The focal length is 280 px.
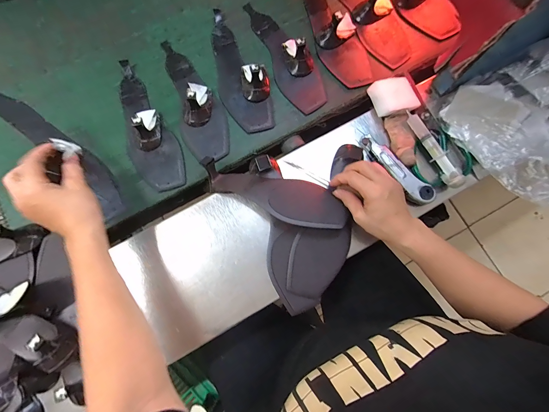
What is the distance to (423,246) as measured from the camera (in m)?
0.37

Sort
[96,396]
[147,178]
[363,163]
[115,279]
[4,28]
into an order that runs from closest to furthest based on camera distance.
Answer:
[96,396] < [115,279] < [363,163] < [147,178] < [4,28]

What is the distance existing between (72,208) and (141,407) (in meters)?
0.23

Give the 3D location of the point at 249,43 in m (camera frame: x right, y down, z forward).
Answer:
(-0.049, -0.316, 0.534)

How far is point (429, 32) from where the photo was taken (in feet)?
1.78

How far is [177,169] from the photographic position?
479mm

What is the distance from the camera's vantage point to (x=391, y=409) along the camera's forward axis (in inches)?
8.95

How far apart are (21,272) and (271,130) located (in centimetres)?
46.1

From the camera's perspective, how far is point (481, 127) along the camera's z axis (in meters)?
0.43

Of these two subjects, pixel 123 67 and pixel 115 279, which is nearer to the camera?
pixel 115 279

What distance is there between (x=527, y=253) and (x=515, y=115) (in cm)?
137.3

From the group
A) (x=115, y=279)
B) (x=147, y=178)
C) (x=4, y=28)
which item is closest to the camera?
(x=115, y=279)

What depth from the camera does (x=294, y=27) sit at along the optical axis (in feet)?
1.76

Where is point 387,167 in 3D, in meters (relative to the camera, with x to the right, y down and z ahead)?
(0.184, -0.062, 0.451)

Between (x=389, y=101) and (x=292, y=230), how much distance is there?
0.27m

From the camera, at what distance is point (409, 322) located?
29.7 centimetres

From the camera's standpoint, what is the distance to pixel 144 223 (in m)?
0.49

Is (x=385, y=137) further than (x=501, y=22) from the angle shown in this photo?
Yes

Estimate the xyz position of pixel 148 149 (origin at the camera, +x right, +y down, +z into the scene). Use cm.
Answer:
(-22.1, -9.9, 48.4)

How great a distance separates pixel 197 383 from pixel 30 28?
809mm

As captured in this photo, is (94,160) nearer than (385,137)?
Yes

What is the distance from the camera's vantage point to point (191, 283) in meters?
0.42

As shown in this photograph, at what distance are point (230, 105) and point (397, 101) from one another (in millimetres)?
289
